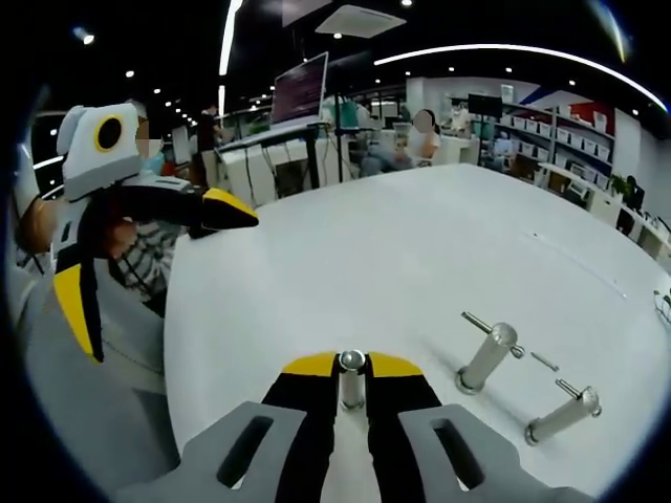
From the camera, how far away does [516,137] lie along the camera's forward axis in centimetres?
322.1

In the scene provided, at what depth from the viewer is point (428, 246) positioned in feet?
0.987

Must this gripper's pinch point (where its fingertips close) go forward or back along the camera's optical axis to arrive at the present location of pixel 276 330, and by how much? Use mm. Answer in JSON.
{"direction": "forward", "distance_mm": 69}

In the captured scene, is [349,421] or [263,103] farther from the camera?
[263,103]

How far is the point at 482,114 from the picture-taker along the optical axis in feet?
8.598

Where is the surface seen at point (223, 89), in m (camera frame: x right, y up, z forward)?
(-2.832, 3.828, 3.439)

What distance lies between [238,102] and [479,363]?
582.2 cm

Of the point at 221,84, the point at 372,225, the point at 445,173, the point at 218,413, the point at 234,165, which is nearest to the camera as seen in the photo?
the point at 218,413

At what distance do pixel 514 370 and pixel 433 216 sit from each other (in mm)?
310

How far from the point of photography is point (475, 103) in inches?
102.12

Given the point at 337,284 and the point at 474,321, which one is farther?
the point at 337,284

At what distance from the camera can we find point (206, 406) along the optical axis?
121mm

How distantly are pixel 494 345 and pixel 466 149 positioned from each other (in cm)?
397.7

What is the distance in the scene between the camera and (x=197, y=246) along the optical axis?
34.7 cm

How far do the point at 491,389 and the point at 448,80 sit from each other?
6.358 meters

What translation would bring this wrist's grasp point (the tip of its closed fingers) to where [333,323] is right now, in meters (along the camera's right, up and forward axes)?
(-0.016, -0.001, 0.075)

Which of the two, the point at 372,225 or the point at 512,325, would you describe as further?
the point at 372,225

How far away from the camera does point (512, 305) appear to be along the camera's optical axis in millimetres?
193

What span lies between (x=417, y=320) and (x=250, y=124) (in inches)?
206.80

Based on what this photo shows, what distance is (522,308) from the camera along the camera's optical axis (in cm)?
18.5

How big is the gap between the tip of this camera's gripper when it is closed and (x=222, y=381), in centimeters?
11.9

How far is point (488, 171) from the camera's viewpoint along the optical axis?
0.799 meters

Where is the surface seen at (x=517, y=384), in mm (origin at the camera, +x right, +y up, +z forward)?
(142, -107, 119)

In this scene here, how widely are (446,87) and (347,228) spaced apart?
240.48 inches

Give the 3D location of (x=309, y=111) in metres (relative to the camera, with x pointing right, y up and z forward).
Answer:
(-0.112, 0.436, 0.564)

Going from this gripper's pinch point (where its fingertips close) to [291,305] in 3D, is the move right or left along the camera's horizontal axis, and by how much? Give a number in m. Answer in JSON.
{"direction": "left", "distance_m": 0.061}

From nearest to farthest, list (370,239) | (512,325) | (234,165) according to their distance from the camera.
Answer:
(512,325) < (370,239) < (234,165)
